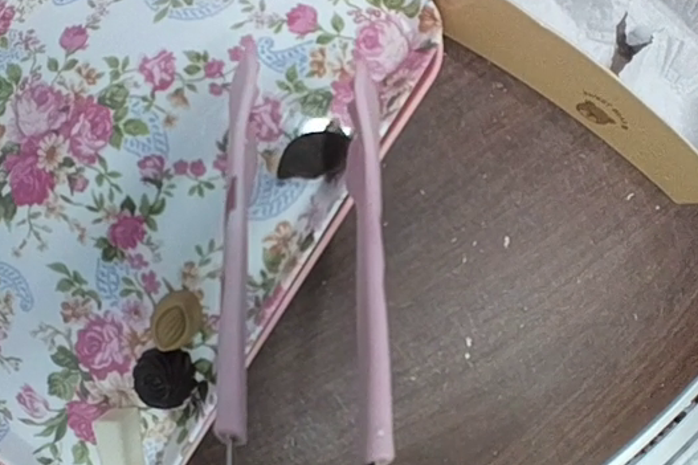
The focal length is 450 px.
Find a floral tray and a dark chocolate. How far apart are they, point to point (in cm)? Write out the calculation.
Floral tray: pixel (11, 49), depth ≈ 16.7 cm
Dark chocolate: pixel (314, 155), depth ≈ 17.1 cm
Offset across the image ≈ 16.4 cm
Depth offset = 17.1 − 16.7 = 0.4 cm
Distance = √(offset across the image² + depth offset²) = √(16.4² + 0.4²) = 16.4 cm
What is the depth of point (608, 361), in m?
0.20
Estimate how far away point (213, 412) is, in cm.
18.4
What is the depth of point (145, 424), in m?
0.20
